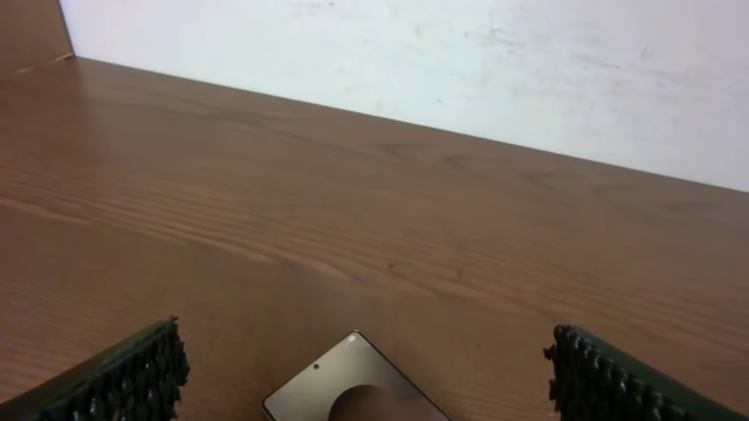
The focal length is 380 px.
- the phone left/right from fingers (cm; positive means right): -1.5
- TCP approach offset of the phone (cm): 9.0
